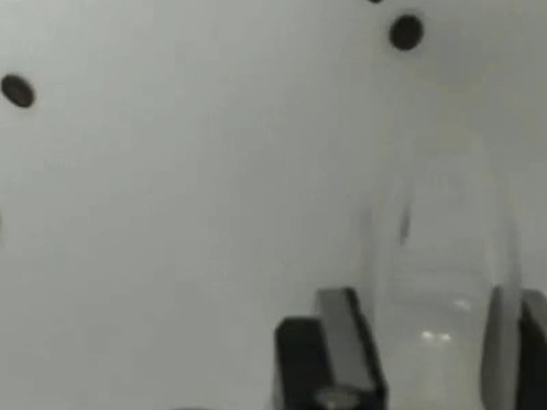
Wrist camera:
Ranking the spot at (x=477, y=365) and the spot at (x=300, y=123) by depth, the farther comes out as the spot at (x=300, y=123).
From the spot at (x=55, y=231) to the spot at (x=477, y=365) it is 17.7 cm.
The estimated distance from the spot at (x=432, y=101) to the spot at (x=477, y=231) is 13.0 cm.
